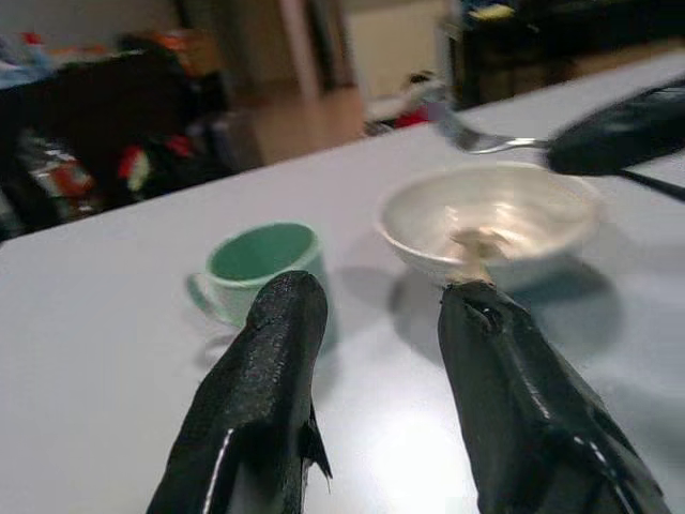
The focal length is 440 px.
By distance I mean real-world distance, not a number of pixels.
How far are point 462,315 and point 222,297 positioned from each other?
8.93 inches

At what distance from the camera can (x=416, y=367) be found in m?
0.298

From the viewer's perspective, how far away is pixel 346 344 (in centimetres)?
32.9

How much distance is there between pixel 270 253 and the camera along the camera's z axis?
345 millimetres

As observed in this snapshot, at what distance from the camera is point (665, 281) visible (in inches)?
12.63

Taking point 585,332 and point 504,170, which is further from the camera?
point 504,170

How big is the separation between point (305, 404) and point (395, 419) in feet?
0.700

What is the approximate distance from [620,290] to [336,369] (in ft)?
0.718

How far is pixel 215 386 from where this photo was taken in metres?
0.064

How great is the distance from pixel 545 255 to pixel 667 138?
5.06 inches

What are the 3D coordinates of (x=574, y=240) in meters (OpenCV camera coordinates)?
(0.147, -0.013, 0.279)

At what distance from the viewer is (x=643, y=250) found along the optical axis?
13.88 inches

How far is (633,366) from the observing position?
267mm

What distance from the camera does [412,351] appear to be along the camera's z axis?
31.0cm

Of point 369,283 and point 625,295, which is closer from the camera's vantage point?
point 625,295

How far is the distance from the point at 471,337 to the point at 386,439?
0.650ft

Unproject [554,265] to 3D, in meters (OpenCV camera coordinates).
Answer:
(0.140, 0.003, 0.290)

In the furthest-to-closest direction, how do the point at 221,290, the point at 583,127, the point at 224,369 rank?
1. the point at 221,290
2. the point at 583,127
3. the point at 224,369

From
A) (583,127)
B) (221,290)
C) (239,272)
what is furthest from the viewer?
(239,272)

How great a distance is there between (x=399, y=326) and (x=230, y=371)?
10.87 inches

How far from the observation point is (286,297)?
8.0 centimetres

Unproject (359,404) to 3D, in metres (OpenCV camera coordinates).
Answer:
(0.008, 0.093, 0.280)
